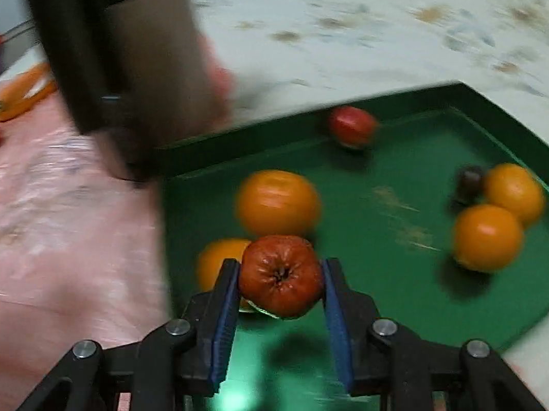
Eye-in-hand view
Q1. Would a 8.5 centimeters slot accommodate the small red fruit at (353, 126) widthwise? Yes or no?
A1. Yes.

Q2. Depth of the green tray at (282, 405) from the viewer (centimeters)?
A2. 12 centimeters.

